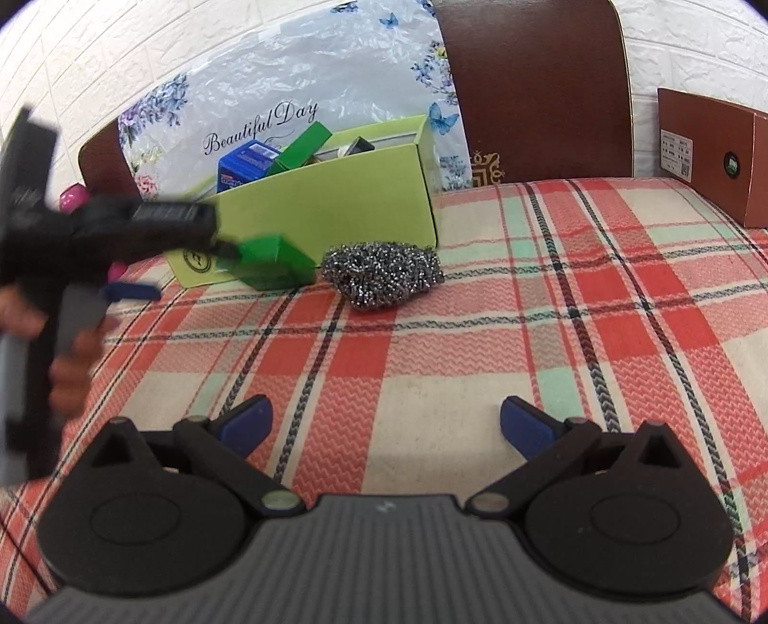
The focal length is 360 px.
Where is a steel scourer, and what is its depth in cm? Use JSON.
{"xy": [384, 276], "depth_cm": 22.0}
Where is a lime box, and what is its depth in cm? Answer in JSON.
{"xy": [336, 202], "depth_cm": 26.0}
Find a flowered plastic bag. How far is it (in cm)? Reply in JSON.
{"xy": [288, 87], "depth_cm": 34.6}
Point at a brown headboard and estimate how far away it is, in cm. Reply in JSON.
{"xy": [538, 87], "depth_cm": 30.6}
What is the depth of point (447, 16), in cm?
27.6
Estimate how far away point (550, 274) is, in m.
0.225
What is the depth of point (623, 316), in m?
0.178
